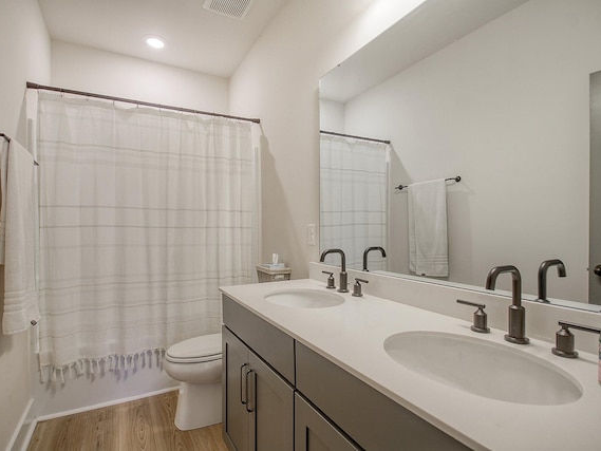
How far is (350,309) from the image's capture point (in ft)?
4.02

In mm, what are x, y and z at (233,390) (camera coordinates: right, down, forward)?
(-320, 790, 1506)

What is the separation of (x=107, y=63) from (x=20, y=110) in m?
1.03

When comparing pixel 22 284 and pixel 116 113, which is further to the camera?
pixel 116 113

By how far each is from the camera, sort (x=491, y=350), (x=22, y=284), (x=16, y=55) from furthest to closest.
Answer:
(x=16, y=55) → (x=22, y=284) → (x=491, y=350)

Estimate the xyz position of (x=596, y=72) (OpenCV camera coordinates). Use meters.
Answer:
(0.74, -0.39, 0.81)

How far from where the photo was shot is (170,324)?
2.22m

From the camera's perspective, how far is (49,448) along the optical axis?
1710 mm

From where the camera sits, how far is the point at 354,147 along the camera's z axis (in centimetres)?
163

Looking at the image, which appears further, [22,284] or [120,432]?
[120,432]

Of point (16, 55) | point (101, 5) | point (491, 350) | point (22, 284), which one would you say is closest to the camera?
point (491, 350)

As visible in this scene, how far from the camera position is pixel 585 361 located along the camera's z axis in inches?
29.5

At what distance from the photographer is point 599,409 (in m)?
0.57

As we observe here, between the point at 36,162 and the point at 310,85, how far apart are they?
1713 mm

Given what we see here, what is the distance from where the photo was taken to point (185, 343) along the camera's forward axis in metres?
2.05

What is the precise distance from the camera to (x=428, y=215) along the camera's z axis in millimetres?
1264

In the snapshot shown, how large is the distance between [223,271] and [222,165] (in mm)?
811

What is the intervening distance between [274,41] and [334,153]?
3.67 ft

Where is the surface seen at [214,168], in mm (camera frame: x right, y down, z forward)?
(-648, -431, 2369)

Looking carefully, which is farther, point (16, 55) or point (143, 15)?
point (143, 15)

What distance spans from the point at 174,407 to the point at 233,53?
9.07 ft

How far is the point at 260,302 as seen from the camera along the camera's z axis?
1.36 m

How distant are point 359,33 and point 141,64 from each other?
2082 millimetres
